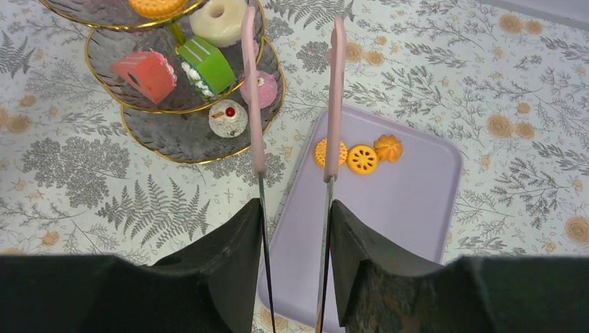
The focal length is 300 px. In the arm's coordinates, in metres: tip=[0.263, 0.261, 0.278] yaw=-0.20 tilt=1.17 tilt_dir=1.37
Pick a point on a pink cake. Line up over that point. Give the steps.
Pink cake: at (144, 69)
Going straight down, the gripper lands at: (295, 241)
Offset right in the picture: about -0.153 m
Offset up in the picture: about 0.159 m
Picture right, in the arm's axes = (cos(yaw), sin(yaw)) = (cos(-0.20), sin(-0.20)) = (0.980, -0.199)
Picture up, in the arm's axes = (-sin(yaw), cos(yaw)) = (0.199, 0.980)
Move = offset right * picture right + offset up * picture up = -0.153 * (0.980, -0.199) + 0.159 * (0.199, 0.980) = (-0.118, 0.186) m
Target = tip + move = (0.263, 0.261) + (-0.118, 0.186) = (0.145, 0.447) m
Length of the move = sqrt((-0.118)^2 + 0.186^2) = 0.220 m
Lined up before the move (within 0.02 m)? 0.220 >= 0.02, so no
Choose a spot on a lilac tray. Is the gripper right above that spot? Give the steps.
Lilac tray: at (399, 198)
Going straight down, the gripper lands at: (295, 241)
Offset right in the picture: about 0.148 m
Offset up in the picture: about 0.061 m
Picture right, in the arm's axes = (cos(yaw), sin(yaw)) = (cos(-0.20), sin(-0.20)) = (0.980, -0.199)
Picture up, in the arm's axes = (-sin(yaw), cos(yaw)) = (0.199, 0.980)
Move = offset right * picture right + offset up * picture up = 0.148 * (0.980, -0.199) + 0.061 * (0.199, 0.980) = (0.157, 0.030) m
Target = tip + move = (0.263, 0.261) + (0.157, 0.030) = (0.420, 0.291) m
Length of the move = sqrt(0.157^2 + 0.030^2) = 0.160 m
Lined up (within 0.02 m)? 0.160 >= 0.02, so no
